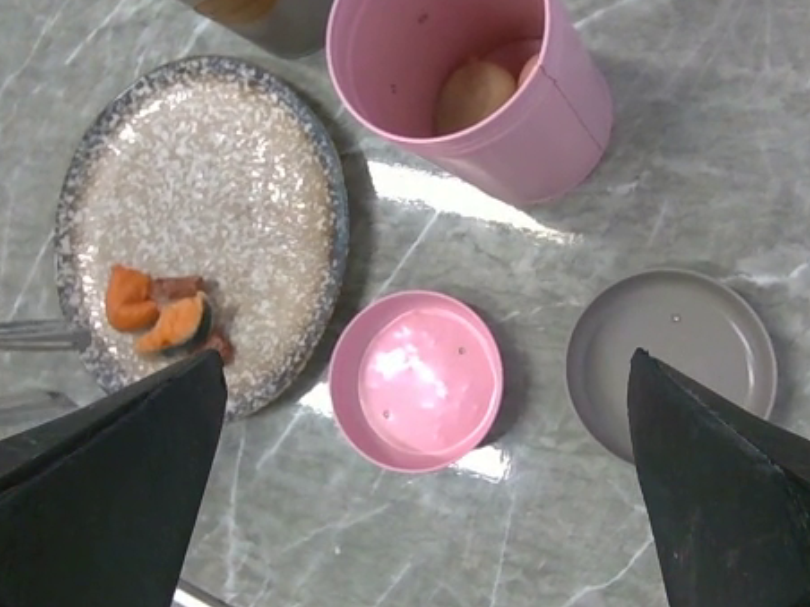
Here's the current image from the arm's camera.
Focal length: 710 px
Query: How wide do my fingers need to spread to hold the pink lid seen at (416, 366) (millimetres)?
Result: 108 millimetres
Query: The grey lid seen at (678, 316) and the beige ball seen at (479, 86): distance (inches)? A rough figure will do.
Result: 7 inches
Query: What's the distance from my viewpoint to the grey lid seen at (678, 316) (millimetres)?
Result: 403 millimetres
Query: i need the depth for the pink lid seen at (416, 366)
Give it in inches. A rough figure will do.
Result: 18 inches
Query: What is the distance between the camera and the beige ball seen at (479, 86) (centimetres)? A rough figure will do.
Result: 42 centimetres
